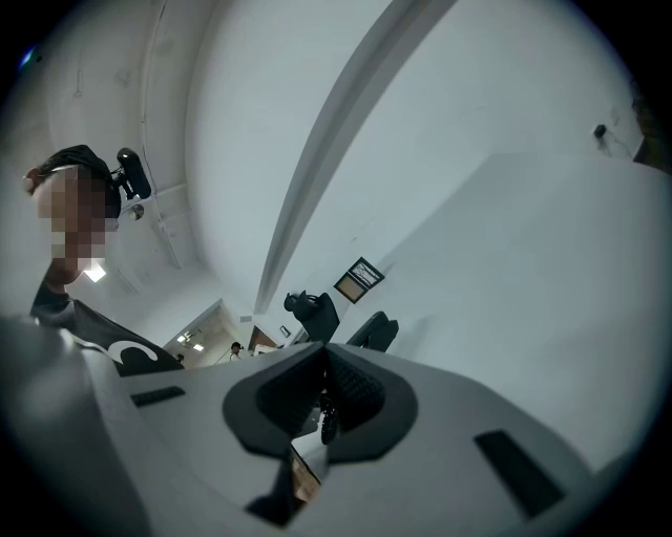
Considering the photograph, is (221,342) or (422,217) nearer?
(422,217)

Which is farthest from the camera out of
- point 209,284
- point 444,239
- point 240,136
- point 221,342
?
point 221,342

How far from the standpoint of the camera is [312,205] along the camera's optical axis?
39.38 inches

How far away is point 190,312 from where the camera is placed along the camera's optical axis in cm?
209.5

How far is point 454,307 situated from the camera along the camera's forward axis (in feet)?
0.820

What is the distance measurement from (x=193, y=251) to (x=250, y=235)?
82.68 inches

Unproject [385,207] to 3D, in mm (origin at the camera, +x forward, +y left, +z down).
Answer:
(800, -295, -327)

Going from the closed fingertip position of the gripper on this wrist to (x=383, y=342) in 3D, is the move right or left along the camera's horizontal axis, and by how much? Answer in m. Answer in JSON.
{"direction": "right", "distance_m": 0.100}

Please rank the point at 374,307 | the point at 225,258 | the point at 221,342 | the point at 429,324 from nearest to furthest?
the point at 429,324 < the point at 374,307 < the point at 225,258 < the point at 221,342

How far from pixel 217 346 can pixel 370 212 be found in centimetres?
503.2

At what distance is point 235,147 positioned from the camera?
0.833 meters

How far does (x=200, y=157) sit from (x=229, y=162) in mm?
553

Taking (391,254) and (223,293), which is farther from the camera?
(223,293)

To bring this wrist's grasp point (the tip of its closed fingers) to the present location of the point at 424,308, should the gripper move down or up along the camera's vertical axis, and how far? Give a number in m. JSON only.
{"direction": "down", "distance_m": 0.041}

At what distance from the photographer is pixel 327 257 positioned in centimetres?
119.7

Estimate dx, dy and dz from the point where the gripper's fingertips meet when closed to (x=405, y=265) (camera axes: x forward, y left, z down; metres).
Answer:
(0.485, -0.301, -0.061)

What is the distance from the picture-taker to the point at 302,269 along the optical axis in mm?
1404

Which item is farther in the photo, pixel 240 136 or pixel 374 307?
pixel 240 136

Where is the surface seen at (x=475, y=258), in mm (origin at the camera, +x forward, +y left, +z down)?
(268, -304, -20)

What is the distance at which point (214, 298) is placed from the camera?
2431mm

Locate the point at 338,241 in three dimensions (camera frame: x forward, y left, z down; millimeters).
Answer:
(1072, -52, -178)

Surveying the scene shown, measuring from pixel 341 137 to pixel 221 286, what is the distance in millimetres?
2998

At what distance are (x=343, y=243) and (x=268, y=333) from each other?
2.433 metres

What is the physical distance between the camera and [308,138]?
626 millimetres

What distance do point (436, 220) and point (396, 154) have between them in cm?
36.3

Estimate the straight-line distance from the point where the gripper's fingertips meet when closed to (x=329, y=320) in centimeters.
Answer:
88.8

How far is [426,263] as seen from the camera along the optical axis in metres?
0.450
